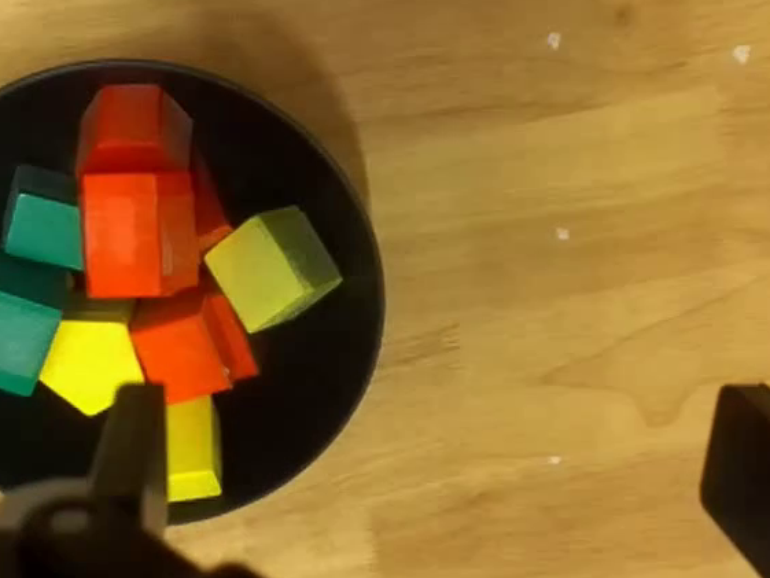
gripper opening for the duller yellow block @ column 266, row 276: 4 centimetres
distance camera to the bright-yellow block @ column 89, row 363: 37 centimetres
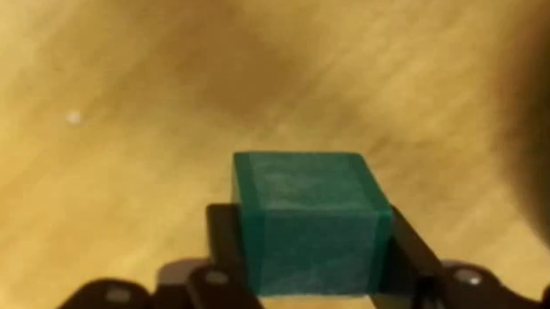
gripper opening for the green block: 4 centimetres
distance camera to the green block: 16 centimetres
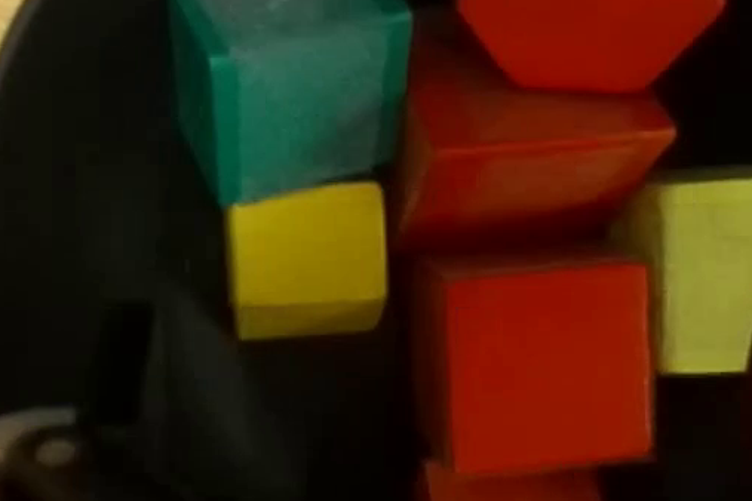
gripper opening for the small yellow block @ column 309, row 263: 3 centimetres
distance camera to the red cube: 18 centimetres
